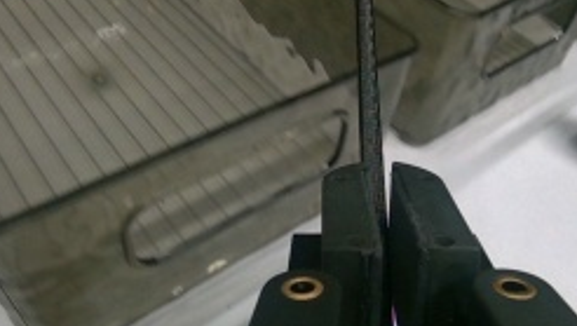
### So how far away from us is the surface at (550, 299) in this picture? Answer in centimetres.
6.5 centimetres from the camera.

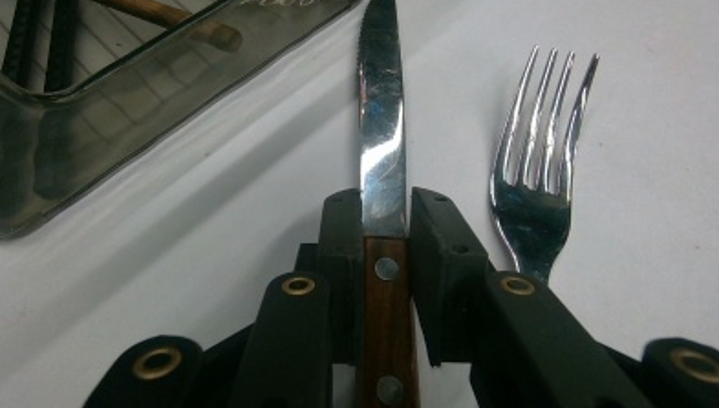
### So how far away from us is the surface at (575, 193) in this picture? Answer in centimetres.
12.3 centimetres from the camera.

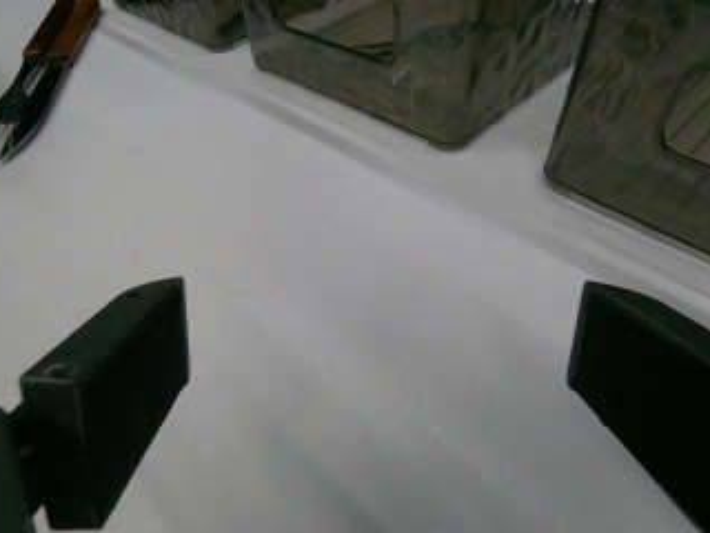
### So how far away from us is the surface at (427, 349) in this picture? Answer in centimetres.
15.2 centimetres from the camera.

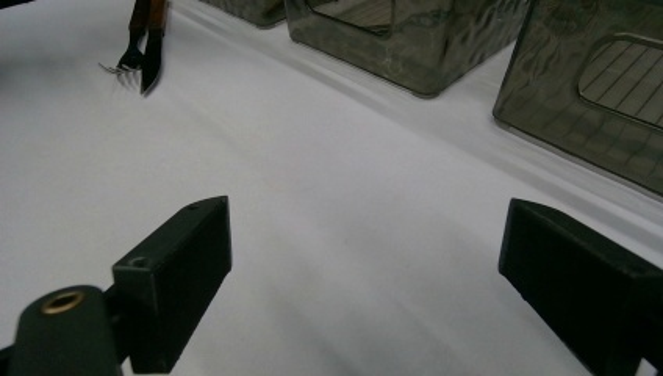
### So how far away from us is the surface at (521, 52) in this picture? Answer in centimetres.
16.9 centimetres from the camera.

